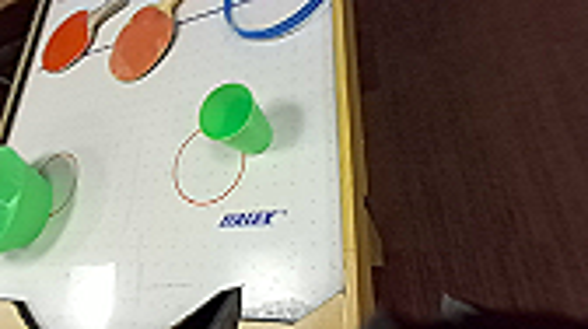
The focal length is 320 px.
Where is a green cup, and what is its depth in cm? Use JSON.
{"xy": [232, 120], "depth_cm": 43.8}
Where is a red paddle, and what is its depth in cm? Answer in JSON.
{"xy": [71, 36], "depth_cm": 71.2}
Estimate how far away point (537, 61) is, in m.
1.064
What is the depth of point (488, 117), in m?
1.069
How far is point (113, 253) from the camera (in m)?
0.472
